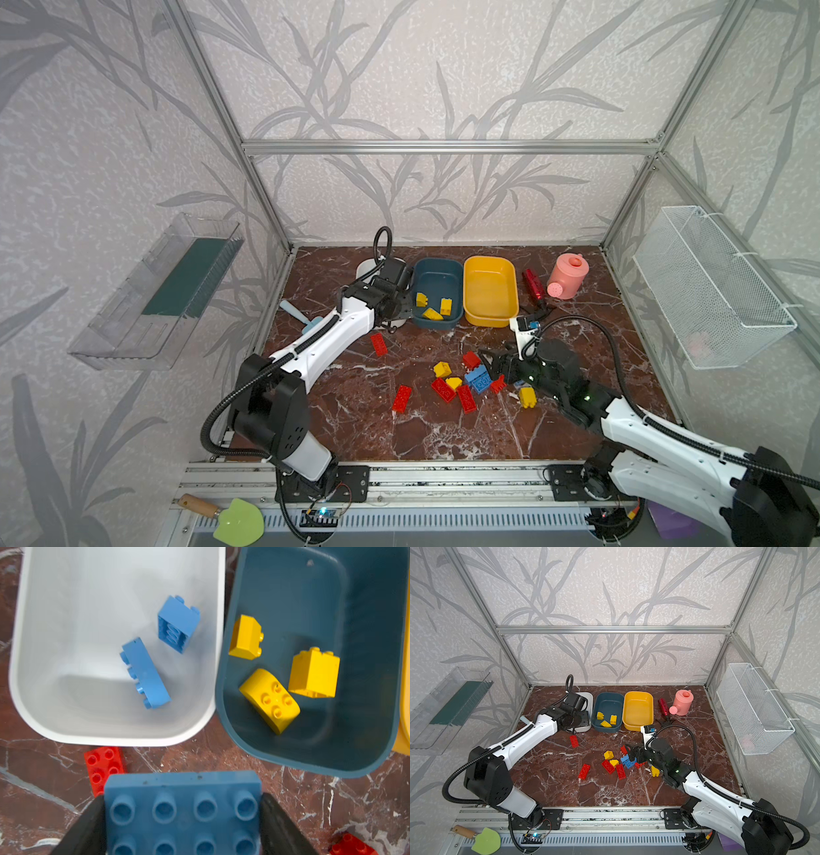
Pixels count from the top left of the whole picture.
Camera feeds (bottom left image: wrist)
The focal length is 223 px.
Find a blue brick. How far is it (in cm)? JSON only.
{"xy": [182, 827], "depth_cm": 8.9}
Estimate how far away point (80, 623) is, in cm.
23.7
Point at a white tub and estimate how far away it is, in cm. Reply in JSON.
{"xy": [107, 739], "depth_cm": 16.9}
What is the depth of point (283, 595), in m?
0.261
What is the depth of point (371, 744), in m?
0.200
